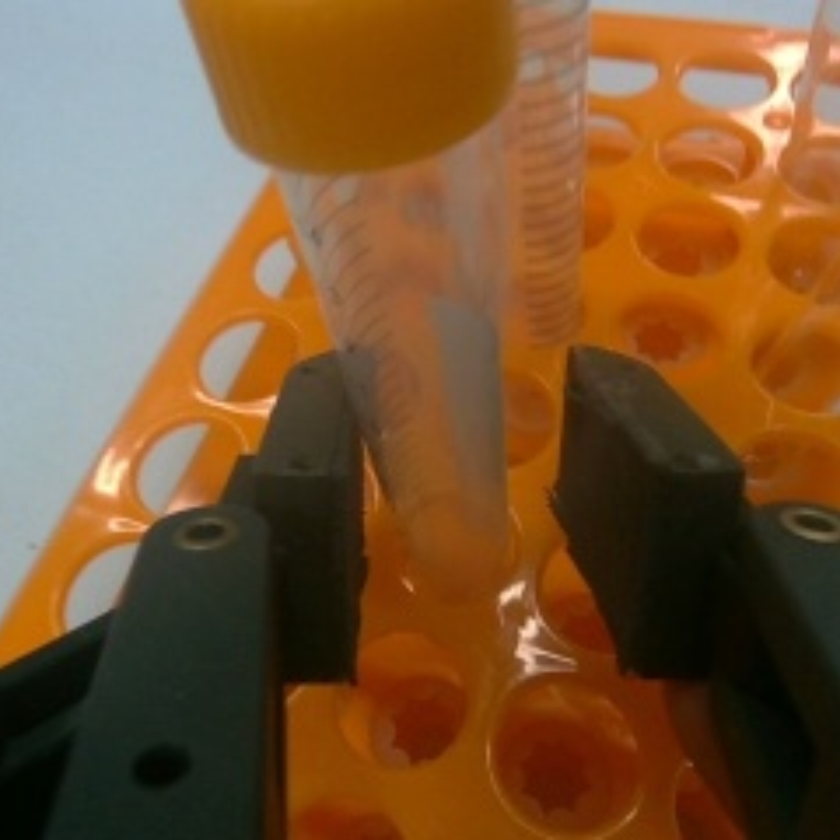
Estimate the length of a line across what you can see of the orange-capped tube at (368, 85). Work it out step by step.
Physical span ≈ 1.6 cm
Edges: (211, 85), (509, 85)
Apparent span = 509 − 211 = 298 px
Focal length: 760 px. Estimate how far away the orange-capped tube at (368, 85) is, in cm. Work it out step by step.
Distance from the camera = focal length × physical span / apparent span = 760 × 1.6 / 298 = 4.1 cm
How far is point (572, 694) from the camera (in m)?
0.098
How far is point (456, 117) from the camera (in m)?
0.042
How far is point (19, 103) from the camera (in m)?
0.265
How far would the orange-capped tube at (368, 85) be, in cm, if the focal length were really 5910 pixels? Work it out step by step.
Distance from the camera = focal length × physical span / apparent span = 5910 × 1.6 / 298 = 31.7 cm
